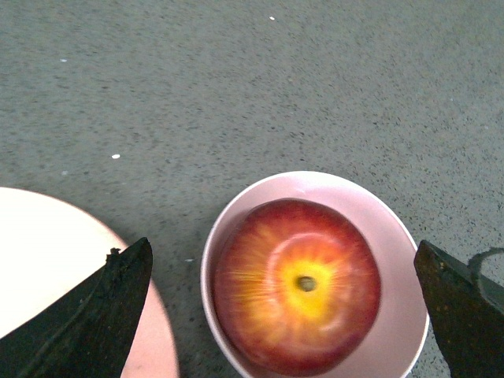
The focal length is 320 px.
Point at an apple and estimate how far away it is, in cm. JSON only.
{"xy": [296, 287], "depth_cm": 12.6}
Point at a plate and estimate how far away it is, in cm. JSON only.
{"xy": [55, 244], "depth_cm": 16.9}
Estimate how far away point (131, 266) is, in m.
0.085
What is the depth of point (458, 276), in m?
0.081
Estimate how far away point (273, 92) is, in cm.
27.1
